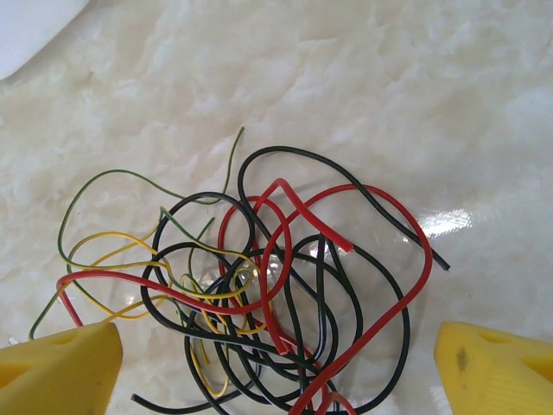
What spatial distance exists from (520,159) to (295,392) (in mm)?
170

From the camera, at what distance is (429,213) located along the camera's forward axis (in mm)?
179

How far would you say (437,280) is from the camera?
0.576 ft

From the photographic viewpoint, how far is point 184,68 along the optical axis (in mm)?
220

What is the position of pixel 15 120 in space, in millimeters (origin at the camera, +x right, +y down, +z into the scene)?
(-196, -68, 252)

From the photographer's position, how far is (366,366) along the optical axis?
0.182 meters

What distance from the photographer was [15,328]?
24.0cm

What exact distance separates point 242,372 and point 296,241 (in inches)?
3.26

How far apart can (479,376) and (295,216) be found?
0.126 metres

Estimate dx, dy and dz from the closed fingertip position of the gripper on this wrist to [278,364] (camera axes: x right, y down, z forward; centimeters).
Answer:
(0.0, 4.8, 9.0)

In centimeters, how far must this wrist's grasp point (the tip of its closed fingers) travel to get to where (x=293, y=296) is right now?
10.2

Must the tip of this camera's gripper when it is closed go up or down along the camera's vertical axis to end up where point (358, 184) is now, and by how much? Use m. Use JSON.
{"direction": "up", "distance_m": 0.050}

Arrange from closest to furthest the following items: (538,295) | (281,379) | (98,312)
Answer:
(538,295)
(281,379)
(98,312)

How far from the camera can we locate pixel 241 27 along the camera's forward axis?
0.695ft

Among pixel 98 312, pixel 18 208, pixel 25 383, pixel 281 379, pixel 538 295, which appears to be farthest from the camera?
pixel 18 208

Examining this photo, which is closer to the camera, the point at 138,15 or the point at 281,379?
the point at 281,379

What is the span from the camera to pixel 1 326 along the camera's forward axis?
243mm

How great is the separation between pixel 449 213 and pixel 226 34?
0.171 m

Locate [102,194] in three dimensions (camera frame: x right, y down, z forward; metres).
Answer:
(-0.118, -0.012, 0.229)

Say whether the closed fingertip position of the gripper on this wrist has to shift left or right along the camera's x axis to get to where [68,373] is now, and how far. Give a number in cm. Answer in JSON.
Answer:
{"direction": "left", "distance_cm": 4.5}

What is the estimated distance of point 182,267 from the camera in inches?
8.32

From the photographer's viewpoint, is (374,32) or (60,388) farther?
(374,32)

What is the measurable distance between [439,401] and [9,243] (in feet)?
0.978

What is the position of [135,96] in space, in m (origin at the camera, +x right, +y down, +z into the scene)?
(-0.095, -0.077, 0.228)

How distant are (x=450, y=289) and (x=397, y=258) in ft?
0.098

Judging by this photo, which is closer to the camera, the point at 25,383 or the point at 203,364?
the point at 25,383

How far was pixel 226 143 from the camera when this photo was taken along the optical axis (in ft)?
0.686
